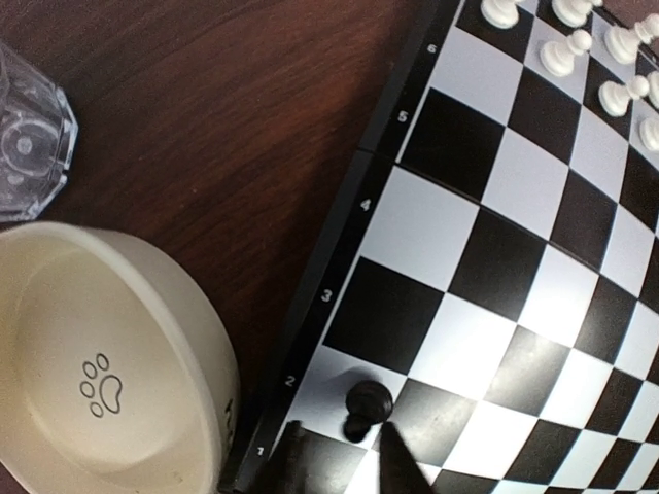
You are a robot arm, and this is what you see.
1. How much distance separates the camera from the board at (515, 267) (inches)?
4.4 inches
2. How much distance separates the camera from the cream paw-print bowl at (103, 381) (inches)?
4.5 inches
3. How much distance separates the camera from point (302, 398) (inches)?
4.4 inches
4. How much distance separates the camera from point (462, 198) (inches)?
4.4 inches
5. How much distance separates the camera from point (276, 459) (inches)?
2.8 inches
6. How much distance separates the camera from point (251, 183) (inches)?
4.9 inches
